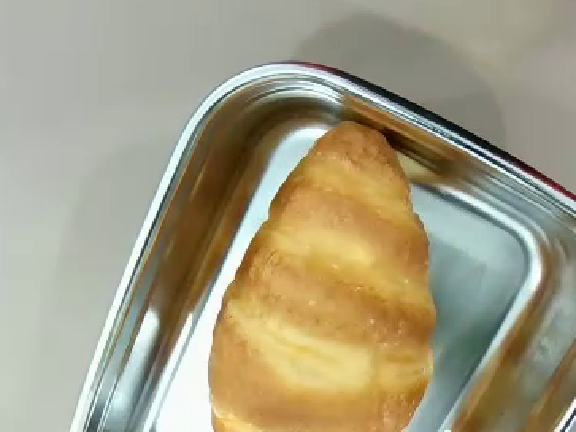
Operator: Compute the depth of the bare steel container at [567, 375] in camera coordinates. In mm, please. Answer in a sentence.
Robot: That's 146 millimetres.
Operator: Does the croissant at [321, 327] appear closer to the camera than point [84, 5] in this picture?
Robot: Yes
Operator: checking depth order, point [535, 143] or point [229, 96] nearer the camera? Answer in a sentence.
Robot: That would be point [229, 96].
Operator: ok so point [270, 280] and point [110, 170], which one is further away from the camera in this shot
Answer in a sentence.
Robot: Point [110, 170] is the more distant one.
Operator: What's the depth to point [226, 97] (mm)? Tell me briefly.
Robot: Looks like 136 millimetres.
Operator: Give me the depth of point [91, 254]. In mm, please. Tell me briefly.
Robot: Estimated at 208 millimetres.
